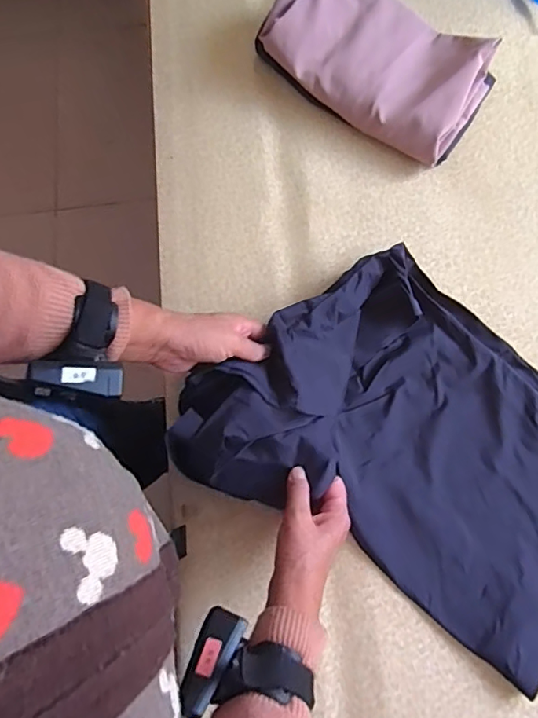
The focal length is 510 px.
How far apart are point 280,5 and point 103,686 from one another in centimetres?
71.6

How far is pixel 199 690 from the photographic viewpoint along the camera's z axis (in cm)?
41.9

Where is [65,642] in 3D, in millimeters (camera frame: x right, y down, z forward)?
(-71, 100, 209)

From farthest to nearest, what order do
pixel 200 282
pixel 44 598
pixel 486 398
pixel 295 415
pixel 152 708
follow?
1. pixel 200 282
2. pixel 486 398
3. pixel 295 415
4. pixel 152 708
5. pixel 44 598

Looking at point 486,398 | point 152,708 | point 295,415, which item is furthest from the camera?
point 486,398

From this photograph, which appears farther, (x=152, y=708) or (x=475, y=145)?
(x=475, y=145)

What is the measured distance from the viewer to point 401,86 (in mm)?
620

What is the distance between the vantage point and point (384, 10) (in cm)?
62.8

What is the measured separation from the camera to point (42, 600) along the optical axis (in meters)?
0.208

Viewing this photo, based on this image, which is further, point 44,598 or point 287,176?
point 287,176

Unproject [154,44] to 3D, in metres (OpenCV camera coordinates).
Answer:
(-0.166, -0.465, 0.729)

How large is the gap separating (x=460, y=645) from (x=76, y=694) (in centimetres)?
47.9

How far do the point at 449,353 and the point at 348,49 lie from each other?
1.375 ft

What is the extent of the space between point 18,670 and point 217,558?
0.416 m

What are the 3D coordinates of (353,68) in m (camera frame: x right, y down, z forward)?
(0.111, -0.382, 0.621)

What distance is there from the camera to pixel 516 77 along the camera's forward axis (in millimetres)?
668

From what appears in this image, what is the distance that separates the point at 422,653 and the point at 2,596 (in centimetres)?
49.3

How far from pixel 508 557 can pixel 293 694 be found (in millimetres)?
289

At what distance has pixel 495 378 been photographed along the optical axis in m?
0.581

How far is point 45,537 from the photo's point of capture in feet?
0.727

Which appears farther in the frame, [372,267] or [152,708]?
[372,267]

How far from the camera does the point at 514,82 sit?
0.667 metres

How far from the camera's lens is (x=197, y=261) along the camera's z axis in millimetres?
652
